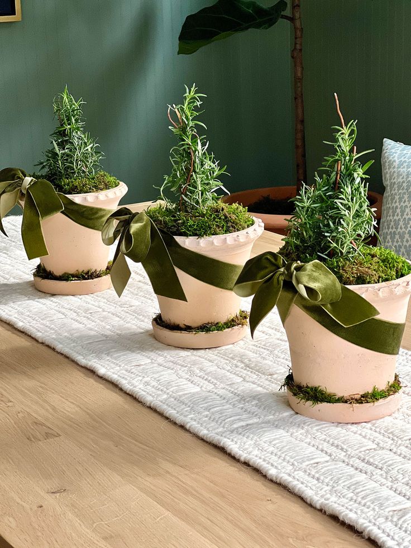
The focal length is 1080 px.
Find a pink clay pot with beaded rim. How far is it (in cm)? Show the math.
Position in the image: (205, 293)
Endpoints: (182, 347), (254, 218)
Apparent span = sqrt((254 - 182)**2 + (347 - 218)**2) = 148 px
Real span ~ 17.3 cm
Depth = focal length * real span / apparent span = 1080 * 17.3 / 148 = 126.2 cm
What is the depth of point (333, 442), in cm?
105.2
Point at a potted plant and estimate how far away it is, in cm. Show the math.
Position in the image: (187, 242)
Endpoints: (185, 87), (194, 347)
Apparent span = sqrt((194 - 185)**2 + (347 - 87)**2) = 260 px
Real span ~ 30.0 cm
Depth = focal length * real span / apparent span = 1080 * 30.0 / 260 = 124.6 cm
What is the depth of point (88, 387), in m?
1.194
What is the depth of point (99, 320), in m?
1.390
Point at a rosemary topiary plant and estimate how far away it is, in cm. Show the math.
Position in the image: (195, 180)
Endpoints: (185, 86), (202, 236)
Apparent span = sqrt((202 - 185)**2 + (236 - 86)**2) = 151 px
Real span ~ 17.5 cm
Depth = focal length * real span / apparent span = 1080 * 17.5 / 151 = 125.2 cm
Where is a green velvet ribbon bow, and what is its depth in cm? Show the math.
Position in the image: (315, 301)
Endpoints: (243, 270), (401, 338)
Apparent span = sqrt((401 - 243)**2 + (338 - 270)**2) = 172 px
Real span ~ 16.7 cm
Depth = focal length * real span / apparent span = 1080 * 16.7 / 172 = 104.9 cm
